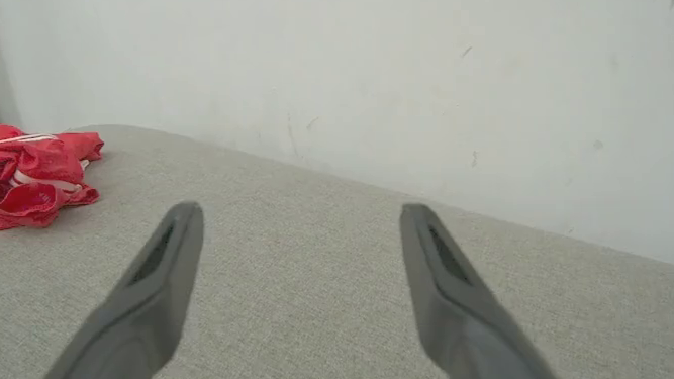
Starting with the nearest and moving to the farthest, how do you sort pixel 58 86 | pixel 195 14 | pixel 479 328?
1. pixel 479 328
2. pixel 195 14
3. pixel 58 86

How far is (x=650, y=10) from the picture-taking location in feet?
1.545

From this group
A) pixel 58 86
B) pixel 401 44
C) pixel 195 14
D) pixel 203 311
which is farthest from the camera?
pixel 58 86

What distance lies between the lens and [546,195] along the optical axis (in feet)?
1.929

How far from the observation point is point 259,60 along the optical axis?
0.707 metres

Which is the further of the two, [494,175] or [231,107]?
[231,107]

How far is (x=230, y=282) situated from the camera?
348mm

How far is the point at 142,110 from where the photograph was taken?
0.878 m

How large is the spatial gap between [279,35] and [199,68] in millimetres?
168

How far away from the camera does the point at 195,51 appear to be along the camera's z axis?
76.1 centimetres

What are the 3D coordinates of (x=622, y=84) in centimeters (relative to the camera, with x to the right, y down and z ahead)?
(28.5, -10.5, 50.6)

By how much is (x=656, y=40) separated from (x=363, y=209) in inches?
12.59

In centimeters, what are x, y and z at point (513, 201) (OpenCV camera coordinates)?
(21.3, 1.4, 60.9)

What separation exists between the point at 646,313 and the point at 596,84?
0.886ft

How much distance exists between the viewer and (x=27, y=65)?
1001 mm

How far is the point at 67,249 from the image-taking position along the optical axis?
1.265 ft

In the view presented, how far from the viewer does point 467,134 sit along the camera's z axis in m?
0.605

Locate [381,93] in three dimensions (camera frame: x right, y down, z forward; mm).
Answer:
(57, -123, 636)

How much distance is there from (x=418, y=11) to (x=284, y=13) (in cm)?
18.6

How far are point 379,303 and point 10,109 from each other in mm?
1137

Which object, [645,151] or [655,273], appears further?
[645,151]

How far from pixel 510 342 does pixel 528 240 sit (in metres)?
0.370

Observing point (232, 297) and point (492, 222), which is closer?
point (232, 297)
